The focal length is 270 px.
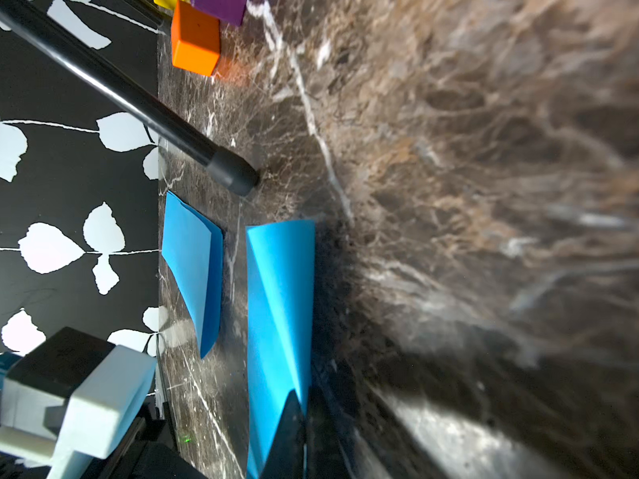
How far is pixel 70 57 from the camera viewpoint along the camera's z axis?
109mm

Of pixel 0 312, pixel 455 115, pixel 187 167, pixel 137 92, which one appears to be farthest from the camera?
pixel 0 312

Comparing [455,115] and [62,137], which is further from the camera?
[62,137]

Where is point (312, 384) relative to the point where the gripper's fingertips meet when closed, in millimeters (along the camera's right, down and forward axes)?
(3, 5, 19)

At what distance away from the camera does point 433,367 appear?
0.071 m

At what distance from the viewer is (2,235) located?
458 mm

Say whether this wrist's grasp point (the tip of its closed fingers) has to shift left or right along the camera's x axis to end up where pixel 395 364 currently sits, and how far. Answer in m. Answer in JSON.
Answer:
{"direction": "right", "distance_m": 0.028}

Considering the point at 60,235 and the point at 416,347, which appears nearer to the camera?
the point at 416,347

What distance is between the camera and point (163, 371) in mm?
524

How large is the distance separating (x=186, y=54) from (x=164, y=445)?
9.61 inches

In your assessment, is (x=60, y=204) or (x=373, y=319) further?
(x=60, y=204)

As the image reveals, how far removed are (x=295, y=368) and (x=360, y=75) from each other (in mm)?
91

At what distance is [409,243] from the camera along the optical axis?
0.076 meters

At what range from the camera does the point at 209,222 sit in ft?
0.750

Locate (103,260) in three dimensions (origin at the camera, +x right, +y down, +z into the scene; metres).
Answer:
(-0.480, 0.045, 0.561)

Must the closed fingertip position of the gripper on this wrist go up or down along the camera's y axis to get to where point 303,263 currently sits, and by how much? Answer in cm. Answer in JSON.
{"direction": "up", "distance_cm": 4.5}

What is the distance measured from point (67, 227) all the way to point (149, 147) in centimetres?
22.4

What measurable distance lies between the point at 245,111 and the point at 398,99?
0.380 feet

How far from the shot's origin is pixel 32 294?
1.645 feet

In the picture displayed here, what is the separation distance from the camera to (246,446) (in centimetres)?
17.4

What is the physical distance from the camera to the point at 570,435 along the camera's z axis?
0.168 ft

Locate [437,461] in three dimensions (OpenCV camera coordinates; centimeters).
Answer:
(3.0, 5.3, 7.0)

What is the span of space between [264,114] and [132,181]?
22.29 inches

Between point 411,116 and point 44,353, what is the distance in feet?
0.530

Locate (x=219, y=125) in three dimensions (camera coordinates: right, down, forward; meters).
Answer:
(-0.080, -0.083, 0.208)

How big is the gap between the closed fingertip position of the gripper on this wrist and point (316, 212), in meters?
0.064

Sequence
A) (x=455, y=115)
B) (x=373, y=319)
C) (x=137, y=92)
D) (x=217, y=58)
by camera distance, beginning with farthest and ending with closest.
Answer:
(x=217, y=58) → (x=137, y=92) → (x=373, y=319) → (x=455, y=115)
